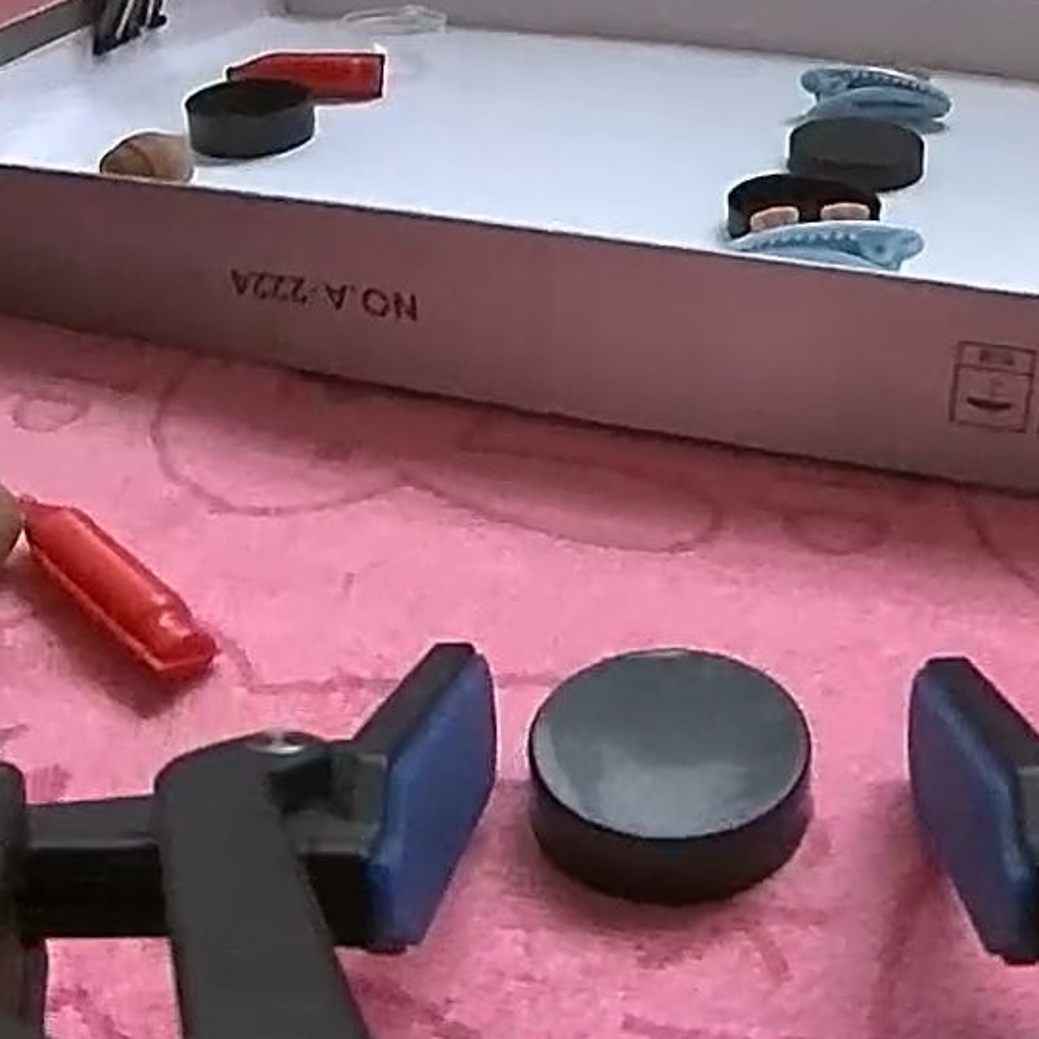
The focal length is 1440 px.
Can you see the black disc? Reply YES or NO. YES.
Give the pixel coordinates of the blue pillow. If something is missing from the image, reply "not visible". not visible
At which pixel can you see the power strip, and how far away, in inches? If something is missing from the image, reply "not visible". not visible
